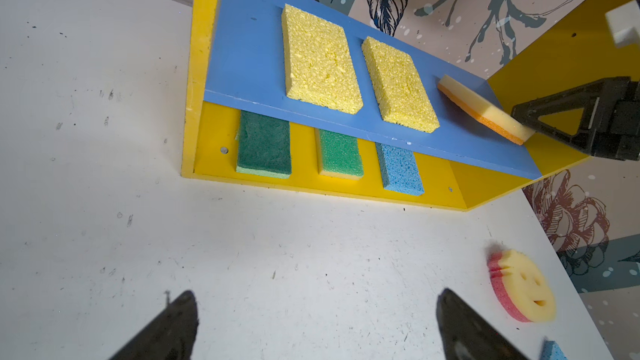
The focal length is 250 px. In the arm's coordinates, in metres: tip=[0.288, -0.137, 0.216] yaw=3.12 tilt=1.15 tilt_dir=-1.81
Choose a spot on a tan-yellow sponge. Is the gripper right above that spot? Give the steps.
Tan-yellow sponge: at (321, 79)
Going straight down, the gripper lands at: (222, 331)
Offset right in the picture ≈ 0.025 m
Offset up in the picture ≈ 0.181 m
Picture right, in the arm's axes = (cos(yaw), sin(yaw)) = (cos(3.12), sin(3.12)) = (-1.000, 0.022)
Picture up, in the arm's axes = (-sin(yaw), cos(yaw)) = (-0.022, -1.000)
Move = offset right × picture right + offset up × picture up = 0.025 × (-1.000, 0.022) + 0.181 × (-0.022, -1.000) = (-0.029, -0.180) m
Goal = tip + move = (0.288, -0.137) + (-0.029, -0.180) = (0.259, -0.317) m
Distance to move = √((-0.029)² + (-0.180)²) = 0.182 m
Lined up (within 0.02 m)? 0.182 ≥ 0.02, so no
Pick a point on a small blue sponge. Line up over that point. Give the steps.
Small blue sponge: at (401, 179)
Going straight down, the gripper lands at: (222, 331)
Offset right in the picture ≈ 0.243 m
Offset up in the picture ≈ 0.205 m
Picture right, in the arm's axes = (cos(yaw), sin(yaw)) = (cos(3.12), sin(3.12)) = (-1.000, 0.022)
Picture up, in the arm's axes = (-sin(yaw), cos(yaw)) = (-0.022, -1.000)
Move = offset right × picture right + offset up × picture up = 0.243 × (-1.000, 0.022) + 0.205 × (-0.022, -1.000) = (-0.248, -0.200) m
Goal = tip + move = (0.288, -0.137) + (-0.248, -0.200) = (0.040, -0.337) m
Distance to move = √((-0.248)² + (-0.200)²) = 0.319 m
Lined up already (within 0.02 m)? 0.319 ≥ 0.02, so no
